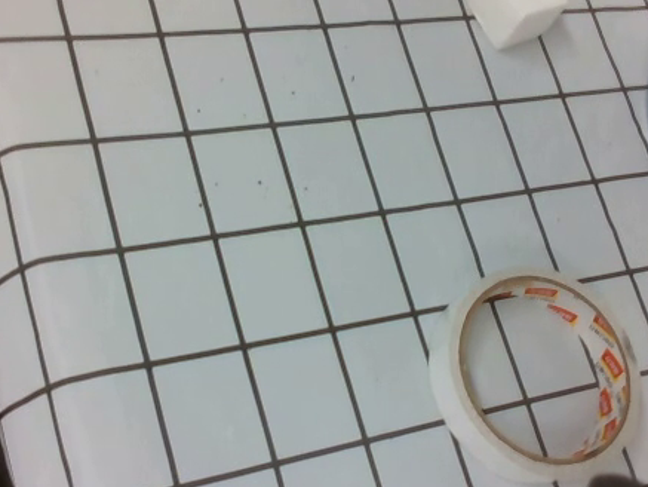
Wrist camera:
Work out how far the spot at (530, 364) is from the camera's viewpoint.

About 37.3 centimeters.

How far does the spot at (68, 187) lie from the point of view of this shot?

About 33.2 centimeters.

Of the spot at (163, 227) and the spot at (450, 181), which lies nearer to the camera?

The spot at (163, 227).

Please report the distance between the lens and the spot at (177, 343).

About 32.5 centimeters.

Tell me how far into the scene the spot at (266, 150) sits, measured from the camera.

About 36.6 centimeters.

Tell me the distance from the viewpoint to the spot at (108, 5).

About 36.5 centimeters.

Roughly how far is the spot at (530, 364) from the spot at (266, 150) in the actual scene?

About 14.0 centimeters.

